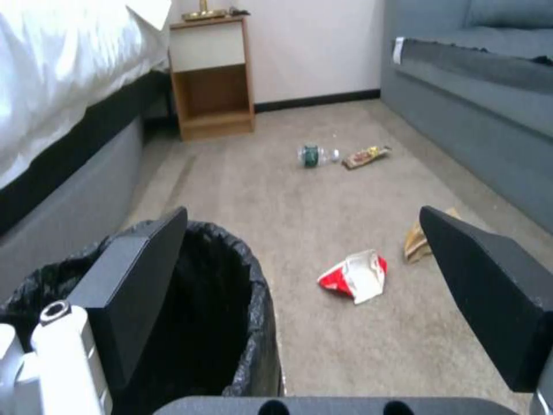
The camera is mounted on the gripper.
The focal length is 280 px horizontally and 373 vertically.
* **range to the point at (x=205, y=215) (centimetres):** 95.7
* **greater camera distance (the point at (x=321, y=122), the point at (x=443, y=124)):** point at (x=321, y=122)
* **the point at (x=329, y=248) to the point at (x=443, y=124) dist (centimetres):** 72.6
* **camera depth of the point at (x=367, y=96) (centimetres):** 186.0
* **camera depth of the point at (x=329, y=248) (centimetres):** 76.8
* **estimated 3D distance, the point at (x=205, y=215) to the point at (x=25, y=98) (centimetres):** 50.9
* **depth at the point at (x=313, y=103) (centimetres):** 185.6
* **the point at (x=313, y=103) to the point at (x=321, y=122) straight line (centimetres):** 31.0
